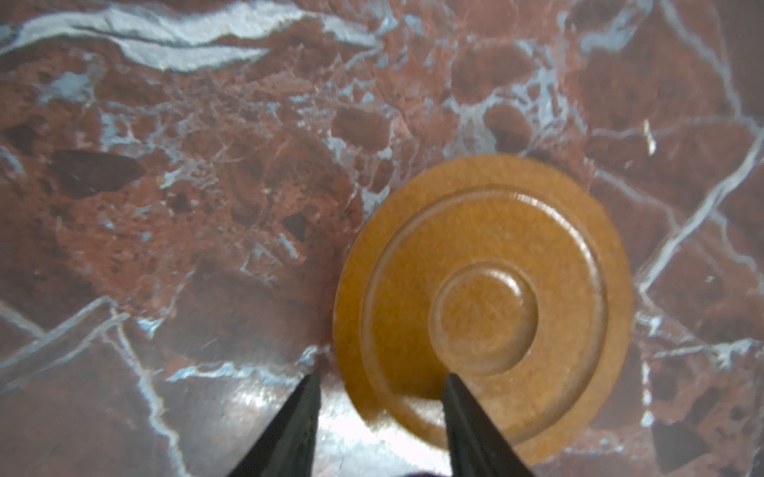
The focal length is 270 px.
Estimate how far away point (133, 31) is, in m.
0.086
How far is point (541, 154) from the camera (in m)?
0.102
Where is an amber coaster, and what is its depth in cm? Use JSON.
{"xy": [486, 280], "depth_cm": 9.6}
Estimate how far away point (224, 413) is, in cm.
9.9
